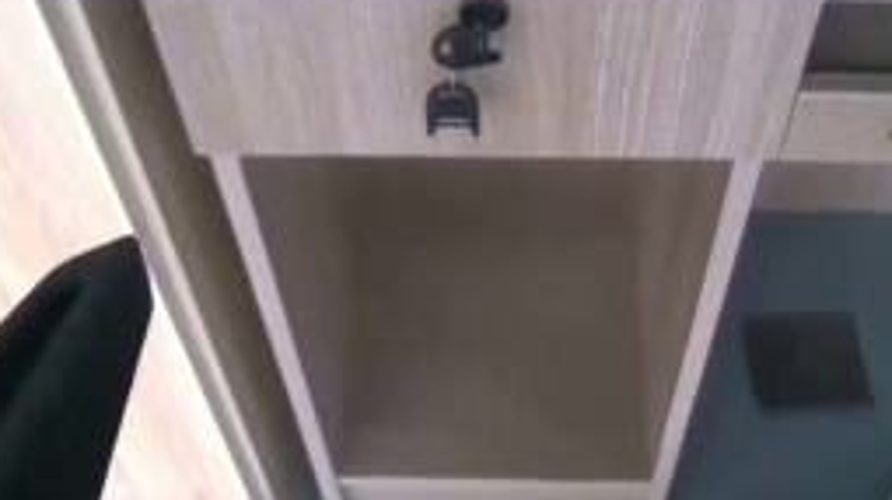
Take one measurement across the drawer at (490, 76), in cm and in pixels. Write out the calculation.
Real size ≈ 28.5 cm
Edge pixels: (169, 76), (799, 76)
Size in pixels = 799 - 169 = 630 px
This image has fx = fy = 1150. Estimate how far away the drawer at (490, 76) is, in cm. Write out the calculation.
Depth = focal length * real size / size in pixels = 1150 * 28.5 / 630 = 52.0 cm
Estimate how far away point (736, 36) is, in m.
0.499
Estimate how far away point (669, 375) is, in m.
0.843
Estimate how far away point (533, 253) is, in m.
1.064
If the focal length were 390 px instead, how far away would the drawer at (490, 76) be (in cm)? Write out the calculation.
Depth = focal length * real size / size in pixels = 390 * 28.5 / 630 = 17.6 cm
